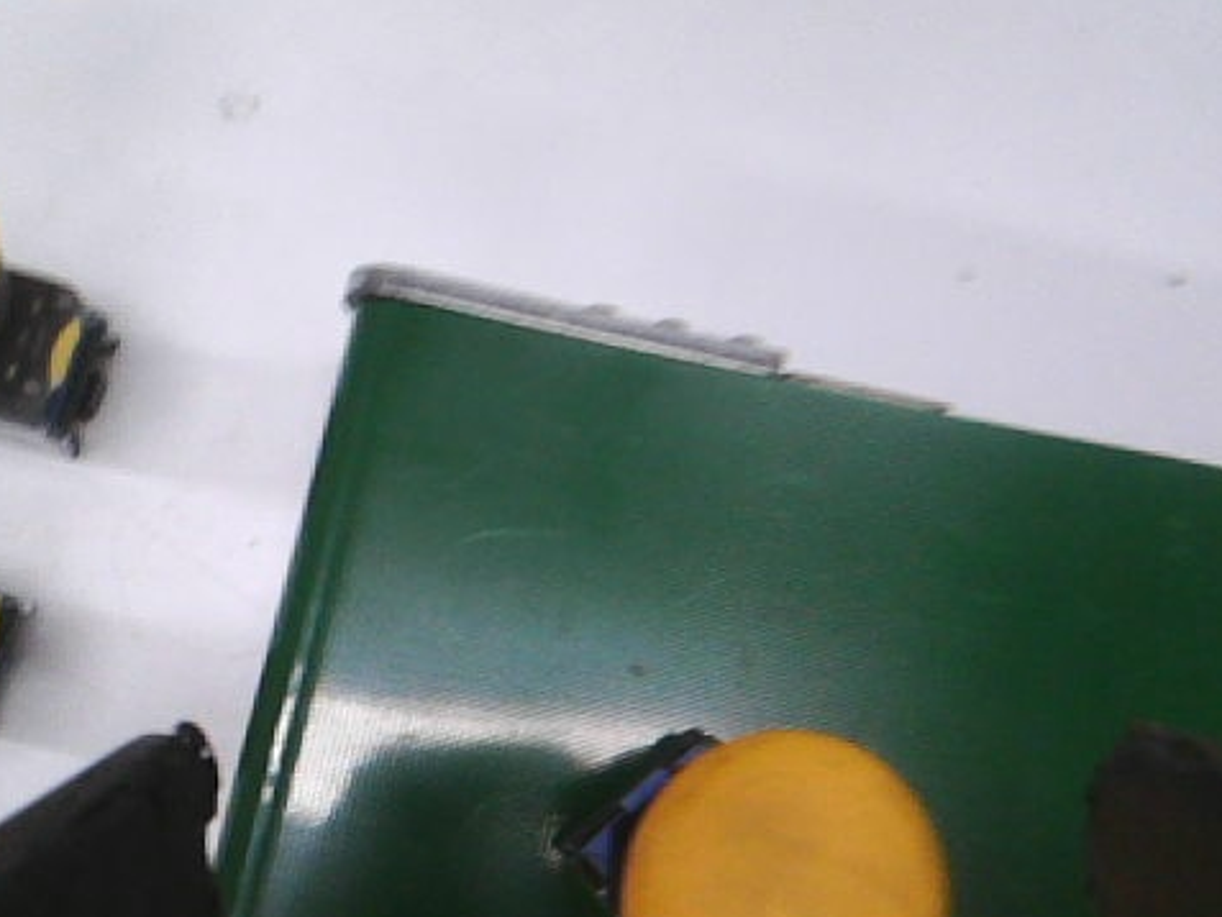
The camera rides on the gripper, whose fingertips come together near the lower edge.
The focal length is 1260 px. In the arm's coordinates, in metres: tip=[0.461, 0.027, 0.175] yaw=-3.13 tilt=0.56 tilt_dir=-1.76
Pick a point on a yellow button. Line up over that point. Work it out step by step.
Yellow button: at (785, 900)
Where the gripper would land: (615, 865)
Gap right in the picture ≈ 0.019 m
Gap up in the picture ≈ -0.003 m
Picture right, in the arm's axes = (cos(yaw), sin(yaw)) = (cos(-3.13), sin(-3.13)) = (-1.000, -0.012)
Picture up, in the arm's axes = (-sin(yaw), cos(yaw)) = (0.012, -1.000)
Move = gap right × picture right + gap up × picture up = 0.019 × (-1.000, -0.012) + (-0.003) × (0.012, -1.000) = (-0.019, 0.003) m
Target = tip + move = (0.461, 0.027) + (-0.019, 0.003) = (0.442, 0.030) m
Distance to move = √((-0.019)² + 0.003²) = 0.019 m
Already lined up (within 0.02 m)? 0.019 < 0.02, so yes
